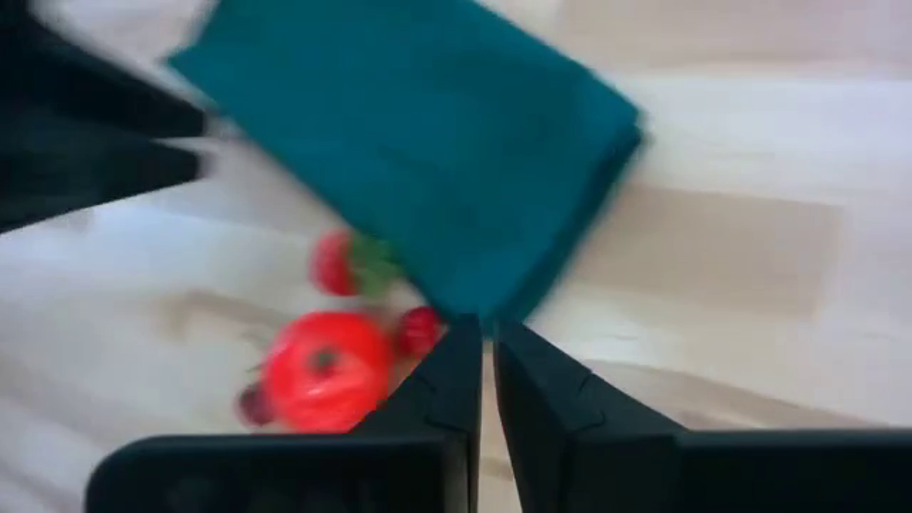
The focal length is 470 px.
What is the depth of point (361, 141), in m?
0.223
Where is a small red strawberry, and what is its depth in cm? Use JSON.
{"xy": [419, 328], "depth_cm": 20.8}
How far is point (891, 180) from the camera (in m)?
0.159
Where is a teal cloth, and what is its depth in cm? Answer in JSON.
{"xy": [458, 136], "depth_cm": 20.6}
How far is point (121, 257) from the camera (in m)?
0.308
